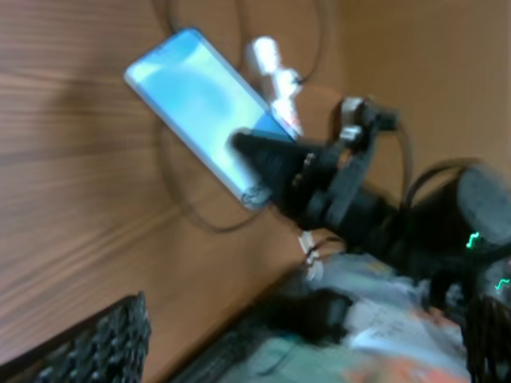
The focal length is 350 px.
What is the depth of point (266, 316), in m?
0.575
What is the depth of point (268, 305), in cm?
58.7
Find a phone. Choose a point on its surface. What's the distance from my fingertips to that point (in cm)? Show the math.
Where the fingertips would meet: pixel (294, 314), depth ≈ 9.5 cm
Phone: pixel (182, 78), depth ≈ 28.7 cm
Forward = object depth − fingertip depth = 28.7 − 9.5 = 19.2 cm
Right of the fingertips ≈ -9.5 cm
Down from the fingertips ≈ -12.9 cm
Straight-line distance = √(forward² + right² + down²) = √(19.2² + (-9.5)² + (-12.9)²) = 25.0 cm
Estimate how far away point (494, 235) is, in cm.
23.3
